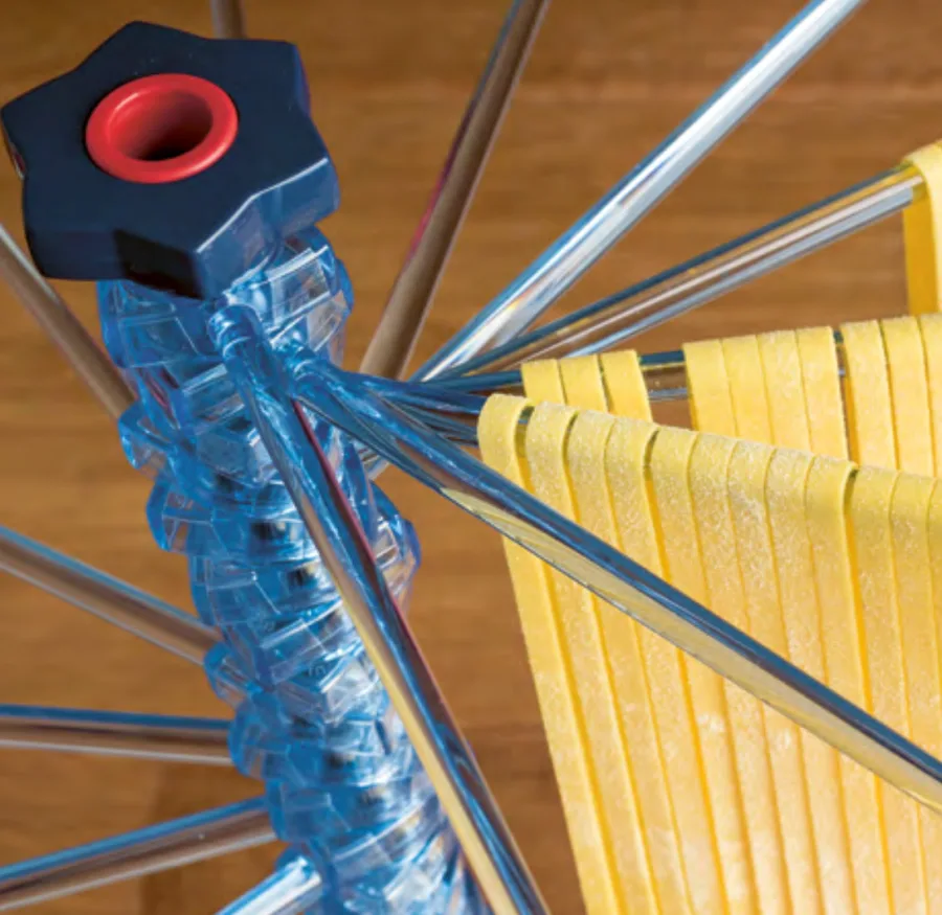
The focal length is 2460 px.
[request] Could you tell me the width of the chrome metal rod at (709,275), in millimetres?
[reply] 8 millimetres
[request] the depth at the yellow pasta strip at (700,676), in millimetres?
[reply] 426 millimetres
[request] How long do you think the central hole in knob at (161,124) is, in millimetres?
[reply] 17 millimetres
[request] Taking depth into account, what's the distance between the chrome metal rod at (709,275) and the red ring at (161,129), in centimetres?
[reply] 10.7 centimetres
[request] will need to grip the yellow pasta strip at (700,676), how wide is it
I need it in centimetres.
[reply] 0.5 centimetres
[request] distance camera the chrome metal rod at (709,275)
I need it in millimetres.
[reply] 459 millimetres
